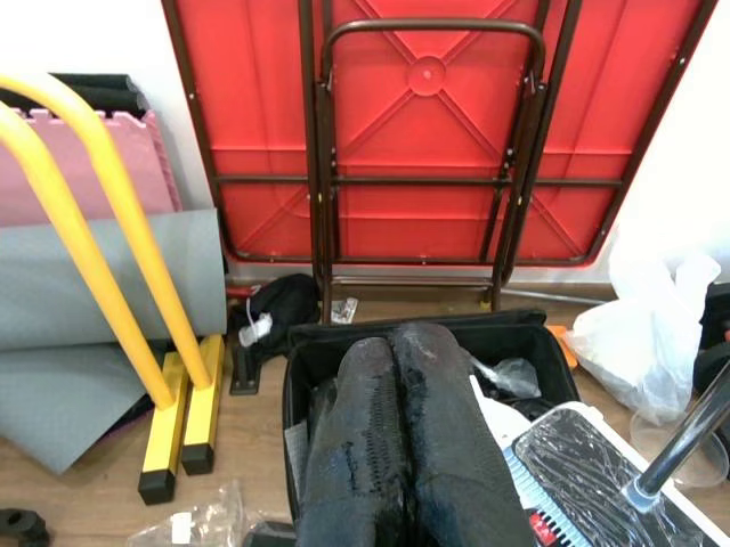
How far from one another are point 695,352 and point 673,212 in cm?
34.0

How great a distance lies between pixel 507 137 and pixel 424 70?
20.5 cm

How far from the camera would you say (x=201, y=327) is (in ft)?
3.086

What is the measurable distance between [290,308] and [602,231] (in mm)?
735

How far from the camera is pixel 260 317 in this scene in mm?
1131

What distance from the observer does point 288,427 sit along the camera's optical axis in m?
0.710

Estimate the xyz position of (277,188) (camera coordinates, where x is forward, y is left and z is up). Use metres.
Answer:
(0.951, 0.190, 0.172)

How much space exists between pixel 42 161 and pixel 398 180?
1.926ft

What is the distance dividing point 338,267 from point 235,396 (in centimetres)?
38.1

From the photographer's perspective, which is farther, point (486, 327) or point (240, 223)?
point (240, 223)

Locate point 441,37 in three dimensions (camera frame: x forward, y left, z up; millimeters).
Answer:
(750, -117, 383)

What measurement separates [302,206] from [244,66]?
297 millimetres

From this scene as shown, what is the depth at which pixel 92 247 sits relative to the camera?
0.696 metres

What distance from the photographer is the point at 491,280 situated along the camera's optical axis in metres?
1.072

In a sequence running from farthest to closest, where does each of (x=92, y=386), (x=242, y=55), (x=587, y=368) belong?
1. (x=587, y=368)
2. (x=92, y=386)
3. (x=242, y=55)

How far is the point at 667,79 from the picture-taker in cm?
79.8

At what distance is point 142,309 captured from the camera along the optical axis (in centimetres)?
84.8

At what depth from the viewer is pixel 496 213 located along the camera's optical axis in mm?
974

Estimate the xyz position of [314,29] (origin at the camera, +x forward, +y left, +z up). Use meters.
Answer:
(0.713, 0.087, 0.376)

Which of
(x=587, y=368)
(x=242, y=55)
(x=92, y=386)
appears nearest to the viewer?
(x=242, y=55)

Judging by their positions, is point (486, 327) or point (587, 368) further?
point (587, 368)

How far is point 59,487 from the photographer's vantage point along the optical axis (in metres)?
0.912

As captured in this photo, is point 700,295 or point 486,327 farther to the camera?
point 700,295
